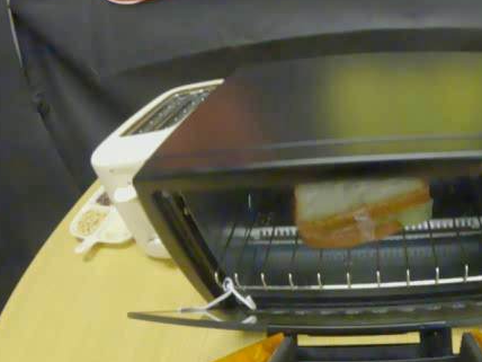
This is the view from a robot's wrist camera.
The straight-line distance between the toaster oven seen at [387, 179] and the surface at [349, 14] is 49.2 centimeters.
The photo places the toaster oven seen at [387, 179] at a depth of 15.7 centimeters.
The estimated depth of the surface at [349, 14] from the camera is 52.3 centimeters.
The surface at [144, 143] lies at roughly 32.9 centimeters from the camera.
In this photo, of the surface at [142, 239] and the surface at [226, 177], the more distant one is the surface at [142, 239].
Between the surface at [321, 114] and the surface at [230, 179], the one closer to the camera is the surface at [230, 179].
